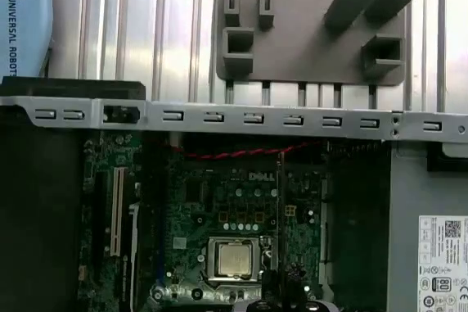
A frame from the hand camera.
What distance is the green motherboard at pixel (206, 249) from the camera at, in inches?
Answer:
12.9
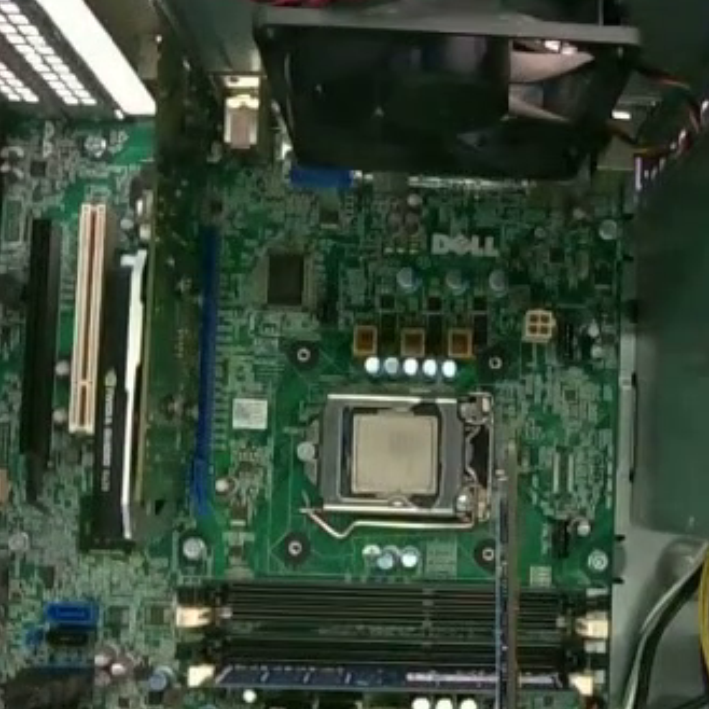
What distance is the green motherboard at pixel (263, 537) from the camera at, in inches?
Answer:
13.1
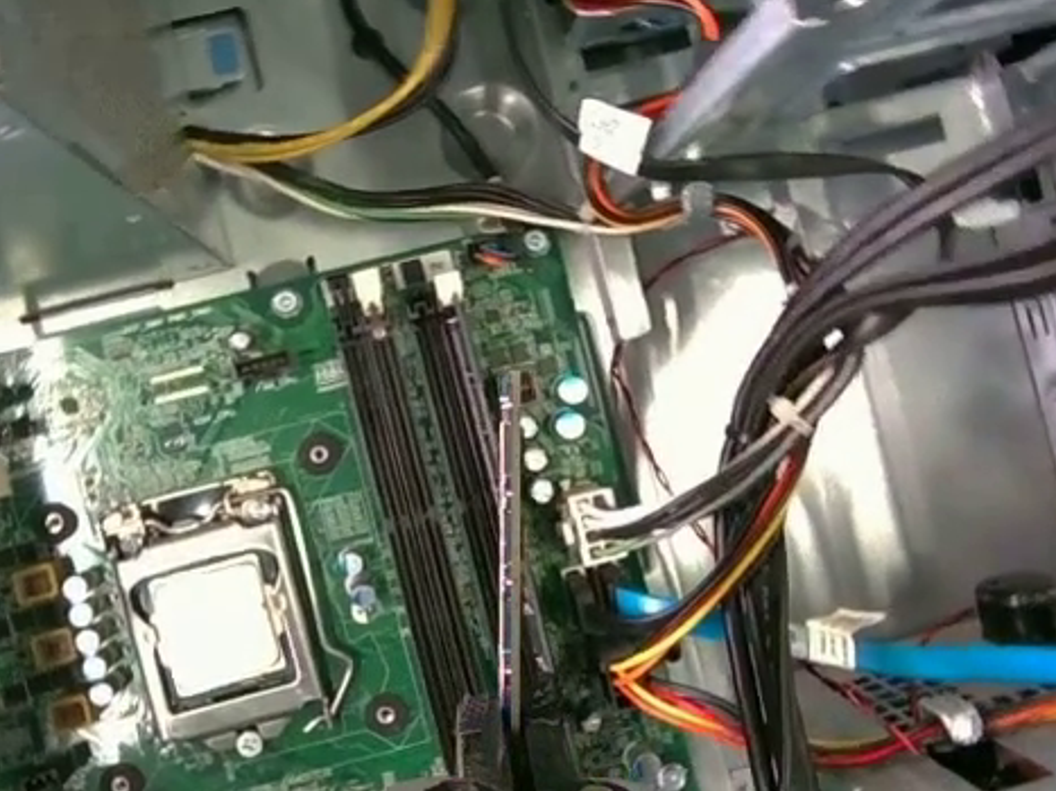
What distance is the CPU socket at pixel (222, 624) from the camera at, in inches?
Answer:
9.6
